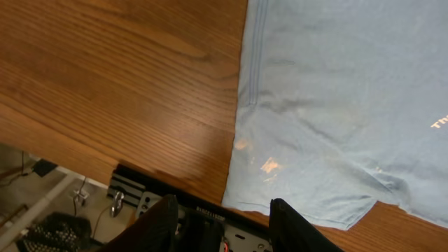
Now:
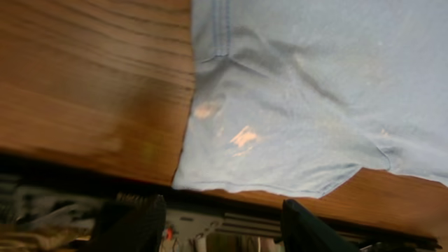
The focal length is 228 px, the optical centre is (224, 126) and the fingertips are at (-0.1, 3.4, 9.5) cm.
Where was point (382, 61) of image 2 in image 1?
[360, 113]
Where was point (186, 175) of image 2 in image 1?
[231, 195]
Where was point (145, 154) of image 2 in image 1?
[217, 181]
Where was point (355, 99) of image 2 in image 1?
[347, 139]
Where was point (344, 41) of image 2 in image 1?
[328, 100]
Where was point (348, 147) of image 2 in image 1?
[354, 179]
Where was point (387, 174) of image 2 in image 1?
[403, 214]
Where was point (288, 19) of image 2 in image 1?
[291, 87]
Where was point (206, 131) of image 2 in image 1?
[243, 160]
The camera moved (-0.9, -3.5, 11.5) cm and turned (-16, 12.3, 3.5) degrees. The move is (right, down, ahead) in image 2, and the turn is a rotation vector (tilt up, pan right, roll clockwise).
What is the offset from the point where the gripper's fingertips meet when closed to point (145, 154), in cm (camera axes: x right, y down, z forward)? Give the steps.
Same point in image 1: (217, 181)
Lens distortion: small
With the camera's turn undone = (217, 181) rotated by (16, -12.3, -3.5) degrees = (169, 119)
Parallax in y = 119 - 154 = -35 px
Pixels from centre = 119 - 126 = -7 px
Depth = (focal length * move down - pixels from centre * move ahead) / parallax = (228 * (-3.5) - (-7) * 11.5) / (-35) = (-798 - (-80.5)) / (-35) = -717.5 / (-35) = 20.5 cm
Right of the camera = (x - centre x) * depth / focal length = (145 - 224) * 20.5 / 228 = -7.1 cm
Down from the camera = (y - centre y) * depth / focal length = (154 - 126) * 20.5 / 228 = 2.5 cm
Offset = (right, down, depth) - fingertips = (-7.1, 2.5, 20.5) - (-0.1, 3.4, 9.5) = (-7.0, -0.9, 11.0) cm
Between the fingers? no
